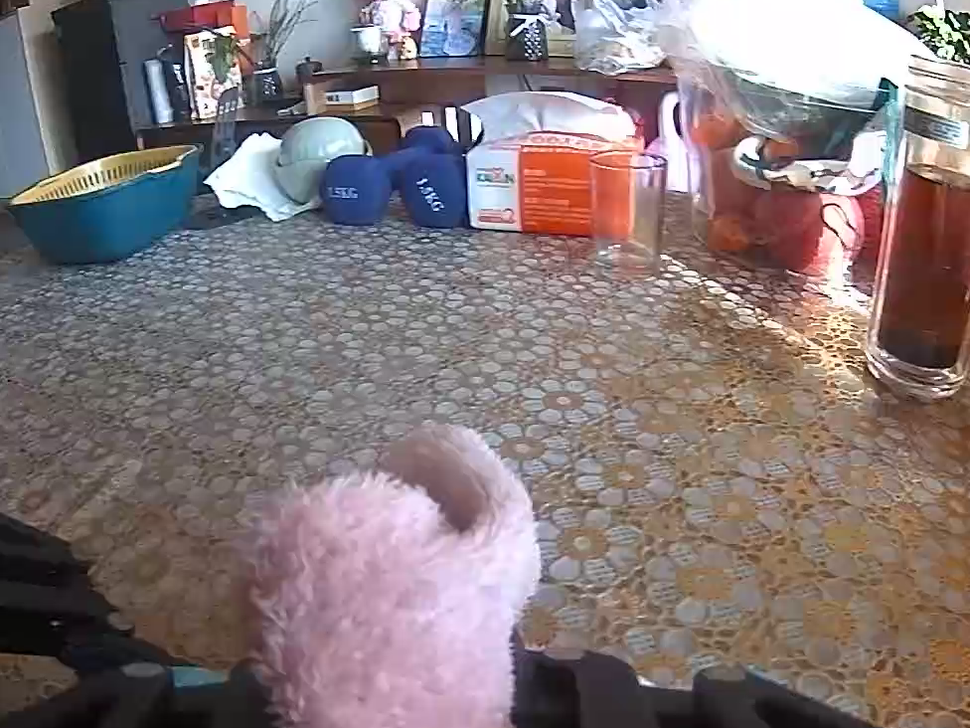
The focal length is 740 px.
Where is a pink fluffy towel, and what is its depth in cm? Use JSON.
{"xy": [390, 582], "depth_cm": 8.3}
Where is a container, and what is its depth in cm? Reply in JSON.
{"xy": [952, 151], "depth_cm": 26.8}
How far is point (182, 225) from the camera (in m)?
0.68
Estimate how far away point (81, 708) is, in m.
0.08
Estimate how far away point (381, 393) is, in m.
0.38
